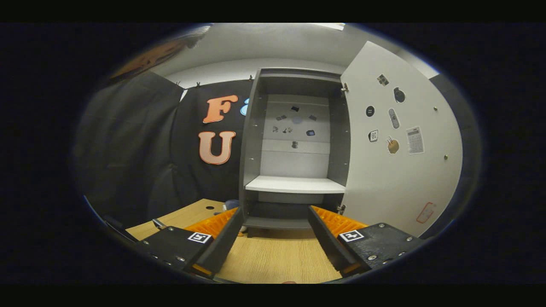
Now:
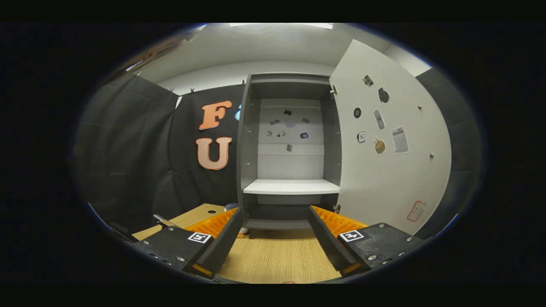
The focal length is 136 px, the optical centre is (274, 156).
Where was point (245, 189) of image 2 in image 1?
[247, 185]
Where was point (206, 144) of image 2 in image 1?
[209, 138]
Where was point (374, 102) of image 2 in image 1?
[389, 101]
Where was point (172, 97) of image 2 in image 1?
[177, 90]
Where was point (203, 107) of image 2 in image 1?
[208, 101]
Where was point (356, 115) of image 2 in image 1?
[369, 113]
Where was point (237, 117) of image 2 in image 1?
[243, 112]
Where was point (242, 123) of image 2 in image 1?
[248, 117]
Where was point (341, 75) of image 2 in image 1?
[354, 73]
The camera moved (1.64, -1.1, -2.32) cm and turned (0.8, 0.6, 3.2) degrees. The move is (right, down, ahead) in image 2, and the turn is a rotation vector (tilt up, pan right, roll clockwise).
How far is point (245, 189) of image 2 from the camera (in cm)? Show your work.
Same point in image 1: (247, 185)
Lens distortion: too large to triangulate
Depth by eye ≈ 51.4 cm
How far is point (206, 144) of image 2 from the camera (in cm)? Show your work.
Same point in image 1: (209, 138)
Lens distortion: too large to triangulate
Depth by eye ≈ 93.7 cm
